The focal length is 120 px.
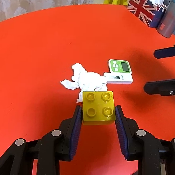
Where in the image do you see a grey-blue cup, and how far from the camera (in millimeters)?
(174,17), 300 millimeters

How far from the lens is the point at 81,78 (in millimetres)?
208

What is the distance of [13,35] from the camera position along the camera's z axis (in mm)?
285

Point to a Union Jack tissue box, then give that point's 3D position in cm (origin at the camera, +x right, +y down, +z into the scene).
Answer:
(145,9), at (21.9, -29.7, 36.5)

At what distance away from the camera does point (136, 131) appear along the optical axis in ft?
0.257

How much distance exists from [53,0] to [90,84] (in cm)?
111.9

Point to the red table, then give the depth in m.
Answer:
(20, 55), 0.246 m

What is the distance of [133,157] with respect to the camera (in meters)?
0.066

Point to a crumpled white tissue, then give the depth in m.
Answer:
(84, 80), 0.208 m

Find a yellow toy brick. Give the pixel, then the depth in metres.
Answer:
[98, 108], 0.118 metres

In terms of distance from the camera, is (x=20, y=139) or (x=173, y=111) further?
(x=173, y=111)

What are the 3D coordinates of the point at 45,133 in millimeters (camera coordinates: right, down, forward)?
(-64, 70, 172)

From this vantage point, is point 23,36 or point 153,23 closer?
point 23,36

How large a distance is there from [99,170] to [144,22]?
495mm

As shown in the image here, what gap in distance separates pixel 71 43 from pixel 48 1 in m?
0.958

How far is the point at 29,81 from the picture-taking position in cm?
21.6

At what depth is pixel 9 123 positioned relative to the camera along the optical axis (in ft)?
0.555

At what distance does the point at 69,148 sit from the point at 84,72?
0.519 ft

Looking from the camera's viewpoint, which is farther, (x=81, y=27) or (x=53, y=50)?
(x=81, y=27)

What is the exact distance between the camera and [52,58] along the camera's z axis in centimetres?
25.1

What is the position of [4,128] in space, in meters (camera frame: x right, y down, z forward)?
(-0.138, 0.068, 0.164)

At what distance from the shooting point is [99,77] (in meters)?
0.215
